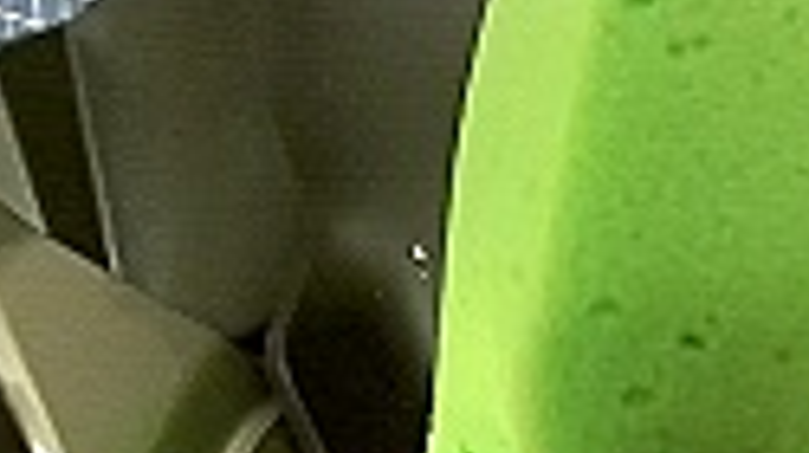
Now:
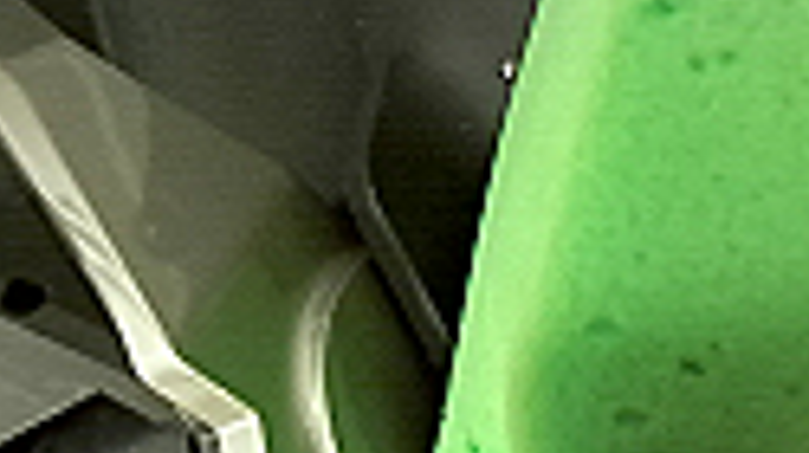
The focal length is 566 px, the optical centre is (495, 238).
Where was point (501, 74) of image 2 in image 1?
[411, 255]
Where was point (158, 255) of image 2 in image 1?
[93, 437]
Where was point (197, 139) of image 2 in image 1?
[139, 314]
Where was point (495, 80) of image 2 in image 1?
[404, 260]
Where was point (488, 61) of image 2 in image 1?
[400, 238]
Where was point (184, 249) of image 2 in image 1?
[116, 428]
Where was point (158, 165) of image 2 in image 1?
[102, 347]
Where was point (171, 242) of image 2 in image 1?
[105, 423]
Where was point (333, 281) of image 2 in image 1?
[245, 439]
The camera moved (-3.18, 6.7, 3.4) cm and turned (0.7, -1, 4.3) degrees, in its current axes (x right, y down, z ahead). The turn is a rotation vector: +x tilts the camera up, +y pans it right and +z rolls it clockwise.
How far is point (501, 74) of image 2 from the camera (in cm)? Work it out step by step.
Match in image 1: (411, 255)
Lens distortion: small
Without the rotation = (411, 255) rotated by (-0.7, 1, -4.3) degrees = (423, 268)
Shift in y = 268 - 74 = 194 px
Pixels from centre = 268 - 238 = 30 px
Depth = (focal length * move down - pixels from centre * move ahead) / shift = (566 * 6.7 - 30 * 3.4) / 194 = (3792.2 - 102) / 194 = 3690.2 / 194 = 19.0 cm
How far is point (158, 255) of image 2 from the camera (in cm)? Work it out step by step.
Match in image 1: (93, 437)
Lens distortion: small
Without the rotation = (93, 437) rotated by (-0.7, 1, -4.3) degrees = (122, 471)
Shift in y = 471 - 255 = 216 px
Pixels from centre = 471 - 238 = 233 px
Depth = (focal length * move down - pixels from centre * move ahead) / shift = (566 * 6.7 - 233 * 3.4) / 216 = (3792.2 - 792.2) / 216 = 3000 / 216 = 13.9 cm
